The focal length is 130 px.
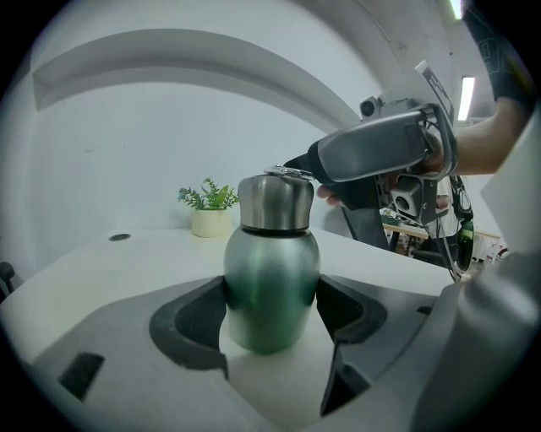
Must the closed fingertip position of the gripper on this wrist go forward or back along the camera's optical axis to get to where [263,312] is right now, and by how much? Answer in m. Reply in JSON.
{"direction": "back", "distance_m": 0.048}

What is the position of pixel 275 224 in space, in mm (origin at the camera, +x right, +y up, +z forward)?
(2, -5, 67)

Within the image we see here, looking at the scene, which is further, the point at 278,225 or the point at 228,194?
the point at 228,194

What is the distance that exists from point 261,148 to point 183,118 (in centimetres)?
33.1

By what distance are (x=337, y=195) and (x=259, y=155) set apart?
1.499 ft

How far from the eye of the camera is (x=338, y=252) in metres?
0.303

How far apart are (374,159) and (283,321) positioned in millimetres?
100

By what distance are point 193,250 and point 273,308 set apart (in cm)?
26.2

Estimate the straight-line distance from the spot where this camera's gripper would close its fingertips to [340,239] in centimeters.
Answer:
38.4

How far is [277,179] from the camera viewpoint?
2.53 inches

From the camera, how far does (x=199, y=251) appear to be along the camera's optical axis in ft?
0.827

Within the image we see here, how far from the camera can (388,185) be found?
0.380 ft

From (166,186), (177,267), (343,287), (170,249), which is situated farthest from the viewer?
(166,186)

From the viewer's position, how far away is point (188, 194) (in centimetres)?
33.5

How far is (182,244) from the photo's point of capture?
274 mm

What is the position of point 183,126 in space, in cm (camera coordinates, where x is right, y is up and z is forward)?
(-31.4, 31.6, 34.8)

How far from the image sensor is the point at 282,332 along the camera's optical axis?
0.064 m

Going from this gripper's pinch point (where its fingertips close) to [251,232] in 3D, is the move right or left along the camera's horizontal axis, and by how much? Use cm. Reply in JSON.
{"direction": "left", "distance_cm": 1.9}

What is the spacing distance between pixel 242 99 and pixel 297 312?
26.56 inches

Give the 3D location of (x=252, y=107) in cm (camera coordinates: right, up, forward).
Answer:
(-8.1, 46.9, 45.5)

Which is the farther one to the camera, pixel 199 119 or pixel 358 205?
pixel 199 119

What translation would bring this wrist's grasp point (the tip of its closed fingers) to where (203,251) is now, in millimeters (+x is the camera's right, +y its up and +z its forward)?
(-157, -28, 146)

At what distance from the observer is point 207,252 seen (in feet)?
0.829

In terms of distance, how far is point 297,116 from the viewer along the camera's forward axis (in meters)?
0.569

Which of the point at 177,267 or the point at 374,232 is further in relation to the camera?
the point at 374,232

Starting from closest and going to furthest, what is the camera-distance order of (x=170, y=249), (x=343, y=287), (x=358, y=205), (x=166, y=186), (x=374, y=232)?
(x=343, y=287) < (x=358, y=205) < (x=170, y=249) < (x=166, y=186) < (x=374, y=232)
